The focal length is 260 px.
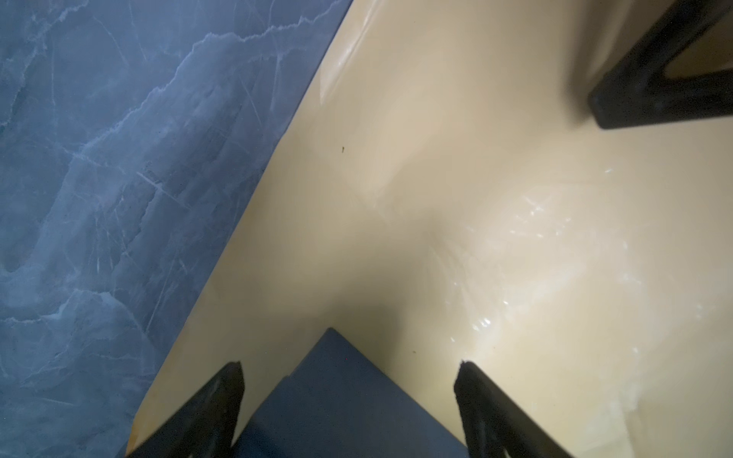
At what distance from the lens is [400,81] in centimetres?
12.8

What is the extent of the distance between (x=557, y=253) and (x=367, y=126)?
10.8 centimetres

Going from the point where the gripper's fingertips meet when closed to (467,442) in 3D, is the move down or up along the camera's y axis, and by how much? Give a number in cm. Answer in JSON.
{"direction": "down", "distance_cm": 1.8}

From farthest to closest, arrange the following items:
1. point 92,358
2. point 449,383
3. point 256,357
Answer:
point 92,358 > point 256,357 > point 449,383

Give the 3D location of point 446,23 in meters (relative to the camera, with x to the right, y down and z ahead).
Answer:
(0.044, -0.092, 0.120)

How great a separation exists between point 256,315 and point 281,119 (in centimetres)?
11.5

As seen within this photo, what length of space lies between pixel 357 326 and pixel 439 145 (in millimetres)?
102

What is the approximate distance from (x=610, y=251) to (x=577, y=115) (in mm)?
57

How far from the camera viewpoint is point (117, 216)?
0.625ft

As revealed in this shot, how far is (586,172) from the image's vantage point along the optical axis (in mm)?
111

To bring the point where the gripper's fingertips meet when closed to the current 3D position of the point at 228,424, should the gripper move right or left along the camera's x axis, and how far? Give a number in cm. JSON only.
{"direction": "left", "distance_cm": 4.2}

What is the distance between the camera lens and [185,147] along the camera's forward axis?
0.168 m

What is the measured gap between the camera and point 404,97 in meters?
0.128

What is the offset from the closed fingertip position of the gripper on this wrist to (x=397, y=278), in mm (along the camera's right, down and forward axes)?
(24, -27, 44)

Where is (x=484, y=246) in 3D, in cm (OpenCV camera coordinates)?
(6.4, 0.7, 12.5)

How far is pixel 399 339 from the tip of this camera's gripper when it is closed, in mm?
54

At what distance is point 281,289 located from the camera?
0.159 metres

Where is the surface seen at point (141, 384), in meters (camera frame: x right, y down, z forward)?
(-0.166, 0.112, 0.201)

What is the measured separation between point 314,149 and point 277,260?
2.60 inches

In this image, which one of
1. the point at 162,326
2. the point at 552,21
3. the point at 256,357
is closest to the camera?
the point at 552,21

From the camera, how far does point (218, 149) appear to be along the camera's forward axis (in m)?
0.162

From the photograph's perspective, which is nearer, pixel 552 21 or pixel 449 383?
pixel 552 21

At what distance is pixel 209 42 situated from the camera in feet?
0.512

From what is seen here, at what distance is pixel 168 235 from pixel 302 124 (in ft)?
0.399

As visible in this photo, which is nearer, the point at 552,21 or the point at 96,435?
the point at 552,21

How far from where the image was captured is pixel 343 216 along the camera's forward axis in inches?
5.64

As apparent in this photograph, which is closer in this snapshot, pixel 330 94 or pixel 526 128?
pixel 526 128
